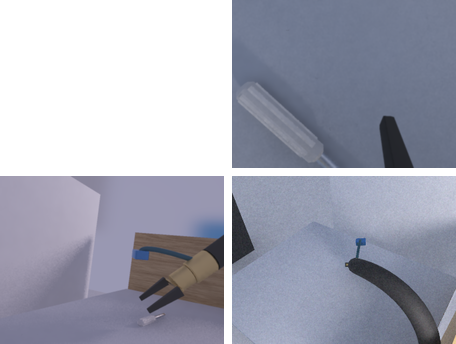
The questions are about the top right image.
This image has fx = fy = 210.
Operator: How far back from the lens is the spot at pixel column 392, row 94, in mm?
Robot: Measured from the camera, the spot at pixel column 392, row 94 is 176 mm away.
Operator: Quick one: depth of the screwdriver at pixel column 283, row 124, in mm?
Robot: The camera sees the screwdriver at pixel column 283, row 124 at a depth of 145 mm.
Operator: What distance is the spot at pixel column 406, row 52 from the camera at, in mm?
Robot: The picture puts the spot at pixel column 406, row 52 at a depth of 176 mm.
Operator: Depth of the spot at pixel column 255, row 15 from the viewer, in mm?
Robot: The picture puts the spot at pixel column 255, row 15 at a depth of 156 mm.
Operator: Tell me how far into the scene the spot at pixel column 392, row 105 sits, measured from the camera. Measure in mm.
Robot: The z-distance from the camera to the spot at pixel column 392, row 105 is 176 mm.
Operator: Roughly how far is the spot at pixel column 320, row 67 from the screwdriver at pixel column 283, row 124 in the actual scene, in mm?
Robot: The straight-line distance between the spot at pixel column 320, row 67 and the screwdriver at pixel column 283, row 124 is 53 mm.
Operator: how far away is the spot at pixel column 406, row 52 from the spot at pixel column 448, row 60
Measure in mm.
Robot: The real-world distance between the spot at pixel column 448, row 60 and the spot at pixel column 406, row 52 is approximately 38 mm.
